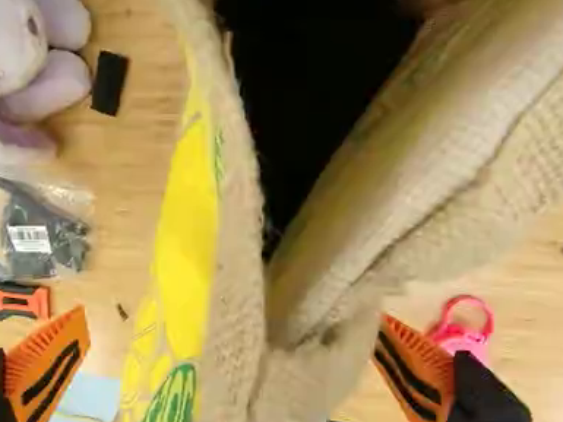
What's the z-distance of point column 47, row 311 from the camera in millimetres?
409
Point column 538, row 278 closer than 870 mm to the lens?
Yes
What's the spatial distance between point column 130, row 222 and point column 328, row 45 in millimetres?
272
What's the z-distance of point column 486, row 336 from the camera in millimetres?
359
What's the distance to point column 328, row 45 from the camera position in millimetres?
334
Give me the range from the camera to point column 65, row 415. Report lengths in millimetres.
1284
Distance of point column 130, row 222 from the lens in millimetres?
387
What is the depth value of point column 35, row 107 in millimetres?
339
